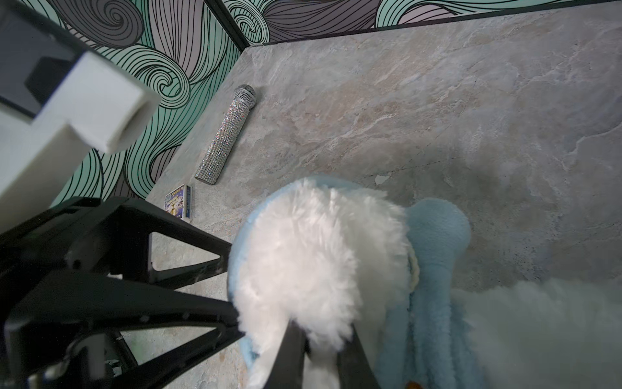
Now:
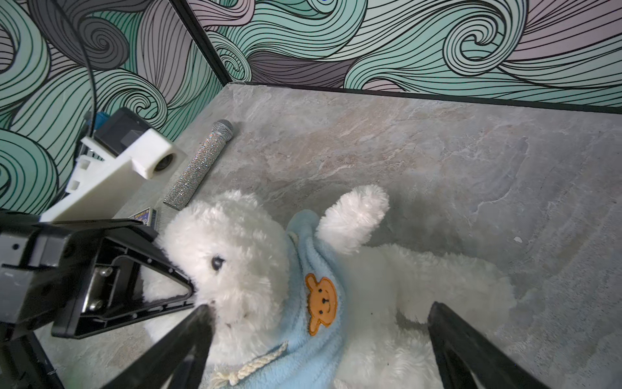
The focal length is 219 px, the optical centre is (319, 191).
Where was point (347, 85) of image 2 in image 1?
[379, 22]
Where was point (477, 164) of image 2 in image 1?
[571, 88]
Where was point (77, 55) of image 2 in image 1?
[94, 34]
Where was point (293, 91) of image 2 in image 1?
[315, 42]
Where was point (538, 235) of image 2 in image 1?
out of view
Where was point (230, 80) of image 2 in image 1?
[248, 44]
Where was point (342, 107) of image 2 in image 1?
[376, 49]
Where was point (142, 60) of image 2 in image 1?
[157, 32]
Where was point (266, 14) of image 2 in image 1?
out of view
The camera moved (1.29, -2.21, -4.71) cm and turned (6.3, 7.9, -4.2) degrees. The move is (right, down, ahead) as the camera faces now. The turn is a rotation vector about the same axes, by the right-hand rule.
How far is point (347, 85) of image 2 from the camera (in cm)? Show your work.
Match in image 1: (379, 22)
Lens distortion: small, but non-square pixels can throw off triangulation
Depth by eye ≈ 58.0 cm
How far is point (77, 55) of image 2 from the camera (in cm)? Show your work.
Match in image 1: (94, 34)
Lens distortion: small, but non-square pixels can throw off triangulation
Depth by eye ≈ 47.4 cm
